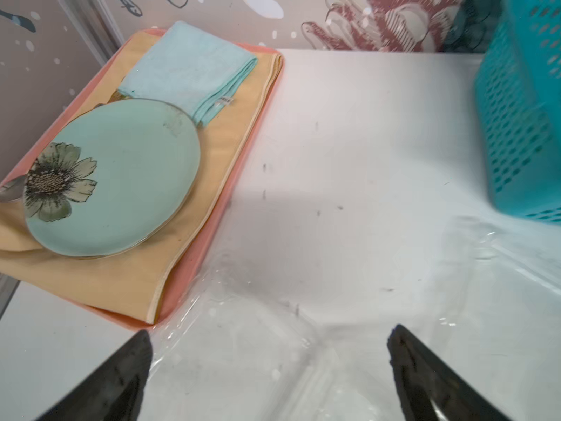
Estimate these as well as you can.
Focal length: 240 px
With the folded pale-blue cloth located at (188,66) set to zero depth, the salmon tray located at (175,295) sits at -11.3 cm.
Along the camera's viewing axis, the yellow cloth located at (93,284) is 20.1 cm out.
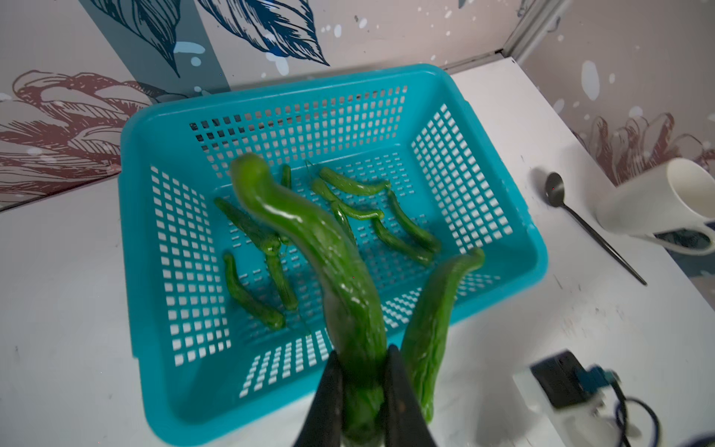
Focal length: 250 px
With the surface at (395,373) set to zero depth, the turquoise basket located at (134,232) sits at 11.2 cm.
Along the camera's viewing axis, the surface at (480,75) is 47.4 cm out.
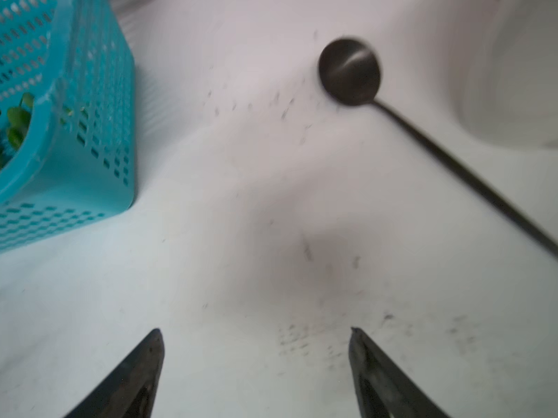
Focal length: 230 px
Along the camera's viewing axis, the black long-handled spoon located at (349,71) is 19.7 cm out.
